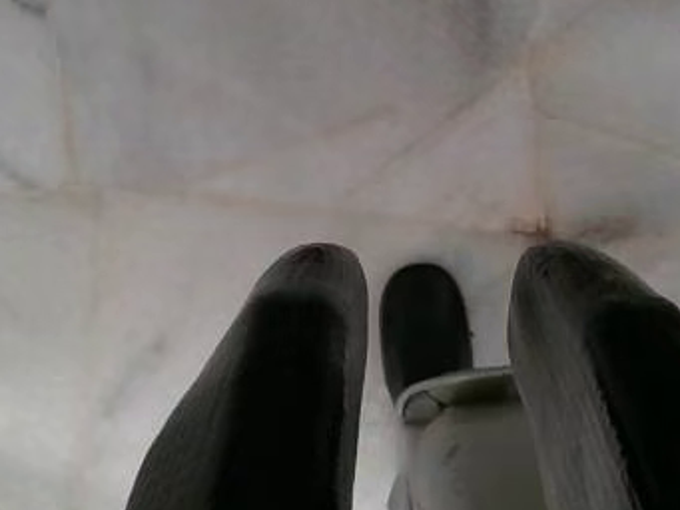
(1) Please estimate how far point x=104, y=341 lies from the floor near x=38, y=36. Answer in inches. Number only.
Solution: 10.1
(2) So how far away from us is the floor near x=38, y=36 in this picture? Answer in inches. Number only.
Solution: 26.2
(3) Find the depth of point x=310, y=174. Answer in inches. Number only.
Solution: 25.6
